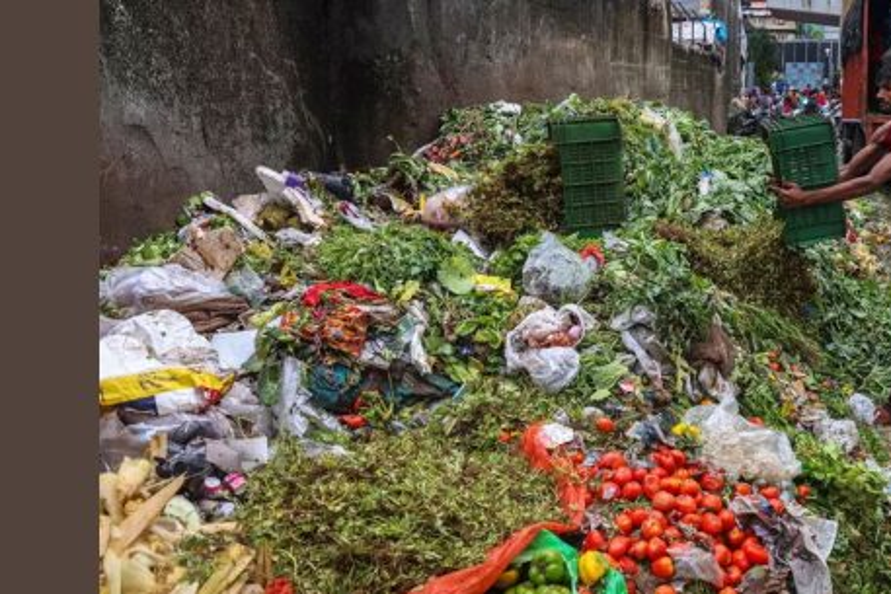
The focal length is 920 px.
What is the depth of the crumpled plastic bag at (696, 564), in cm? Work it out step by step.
Edges: (668, 549), (722, 585)
Physical span ≈ 23.5 cm
Span in pixels = √((722 − 668)² + (585 − 549)²) = 65 px
Distance from the camera = focal length × physical span / span in pixels = 920 × 23.5 / 65 = 332.6 cm
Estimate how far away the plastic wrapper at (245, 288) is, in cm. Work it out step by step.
Edges: (229, 272), (266, 297)
Physical span ≈ 26.3 cm
Span in pixels = √((266 − 229)² + (297 − 272)²) = 45 px
Distance from the camera = focal length × physical span / span in pixels = 920 × 26.3 / 45 = 537.7 cm
